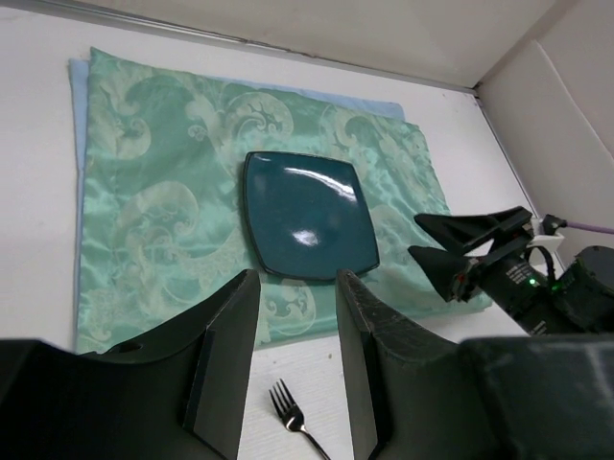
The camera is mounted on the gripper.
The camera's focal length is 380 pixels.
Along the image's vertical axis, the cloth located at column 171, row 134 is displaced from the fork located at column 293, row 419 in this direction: up.
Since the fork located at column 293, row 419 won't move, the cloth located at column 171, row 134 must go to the right in the image to meet it.
